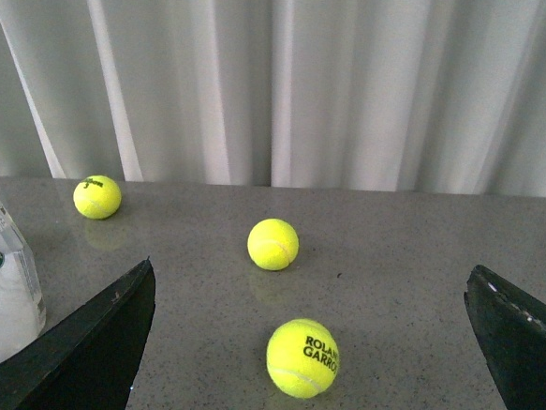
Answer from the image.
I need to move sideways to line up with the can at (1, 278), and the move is 257 mm to the left.
